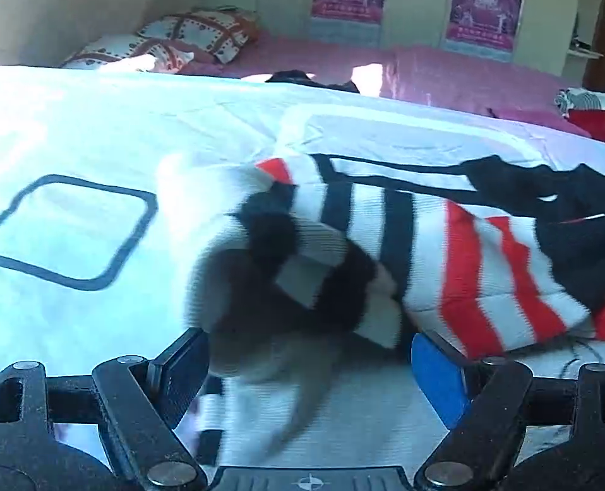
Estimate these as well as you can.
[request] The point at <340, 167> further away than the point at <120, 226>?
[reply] yes
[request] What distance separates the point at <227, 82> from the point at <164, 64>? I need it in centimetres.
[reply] Best guess: 80.5 cm.
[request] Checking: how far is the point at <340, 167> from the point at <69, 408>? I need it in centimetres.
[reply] I'd say 27.1 cm.
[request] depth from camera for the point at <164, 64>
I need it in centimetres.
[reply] I'd estimate 118.3 cm.
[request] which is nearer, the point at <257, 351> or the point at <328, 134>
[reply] The point at <257, 351> is closer.
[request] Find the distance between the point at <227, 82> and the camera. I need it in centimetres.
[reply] 49.9 cm from the camera.
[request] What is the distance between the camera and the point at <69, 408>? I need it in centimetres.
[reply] I'd say 8.5 cm.
